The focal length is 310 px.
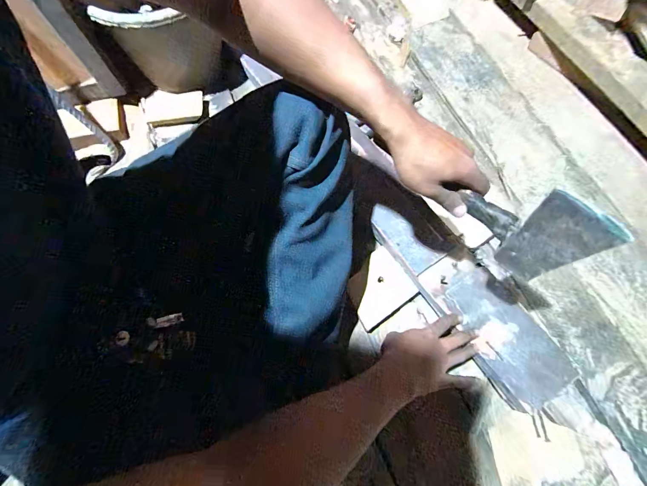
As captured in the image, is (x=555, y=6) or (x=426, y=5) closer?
(x=555, y=6)

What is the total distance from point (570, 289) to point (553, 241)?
1.209 feet

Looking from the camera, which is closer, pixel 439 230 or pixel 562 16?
pixel 439 230

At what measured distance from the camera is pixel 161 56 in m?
0.669

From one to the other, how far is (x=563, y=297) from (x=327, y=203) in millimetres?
508

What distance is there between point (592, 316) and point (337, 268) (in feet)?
1.671

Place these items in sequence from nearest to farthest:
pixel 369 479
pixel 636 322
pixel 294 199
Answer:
1. pixel 294 199
2. pixel 369 479
3. pixel 636 322

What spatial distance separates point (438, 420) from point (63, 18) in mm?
959

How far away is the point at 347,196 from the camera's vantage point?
17.02 inches

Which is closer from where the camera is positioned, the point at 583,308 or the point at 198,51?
the point at 583,308

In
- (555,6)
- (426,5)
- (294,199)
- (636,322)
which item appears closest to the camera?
(294,199)

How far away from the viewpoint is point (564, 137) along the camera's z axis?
724mm

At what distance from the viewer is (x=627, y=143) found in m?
0.664

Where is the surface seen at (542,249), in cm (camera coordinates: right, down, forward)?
(23.6, 0.7, 33.3)

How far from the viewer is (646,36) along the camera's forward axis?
700 millimetres

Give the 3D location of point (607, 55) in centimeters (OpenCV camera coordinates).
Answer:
(60.0, -39.6, 65.5)

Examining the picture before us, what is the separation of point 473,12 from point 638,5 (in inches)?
13.98

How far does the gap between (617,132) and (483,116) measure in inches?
10.60

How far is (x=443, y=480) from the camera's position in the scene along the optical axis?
19.68 inches

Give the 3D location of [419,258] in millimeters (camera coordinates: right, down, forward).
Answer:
(166, 27, 536)

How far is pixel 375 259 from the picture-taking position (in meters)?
0.590

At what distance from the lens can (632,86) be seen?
631mm

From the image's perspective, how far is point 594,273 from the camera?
60.3cm
